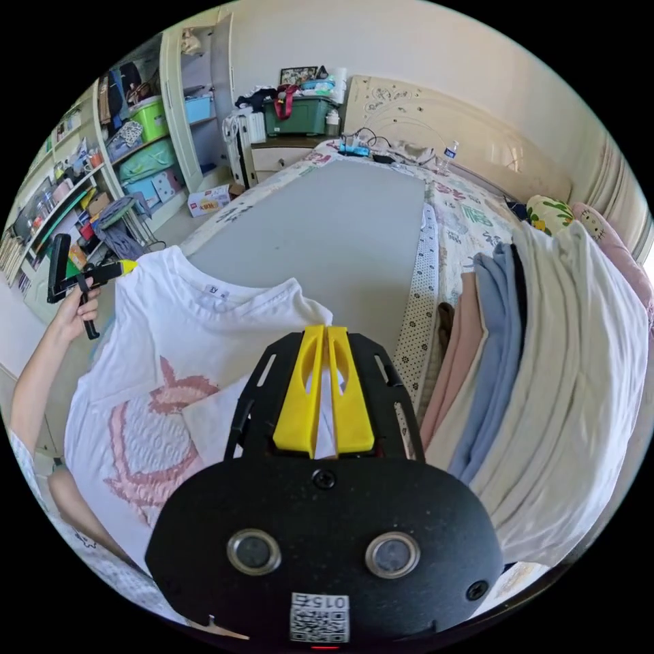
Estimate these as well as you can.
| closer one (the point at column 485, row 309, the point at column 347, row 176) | the point at column 485, row 309 |
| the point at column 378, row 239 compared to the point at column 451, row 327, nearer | the point at column 451, row 327 |
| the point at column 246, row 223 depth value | 0.603 metres |
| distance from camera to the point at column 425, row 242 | 0.591 metres |
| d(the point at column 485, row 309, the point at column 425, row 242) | 0.428 metres |
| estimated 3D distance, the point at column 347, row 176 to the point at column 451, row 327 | 1.001 metres |
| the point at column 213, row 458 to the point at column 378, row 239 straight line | 0.707 metres |
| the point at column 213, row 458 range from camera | 0.264 metres |
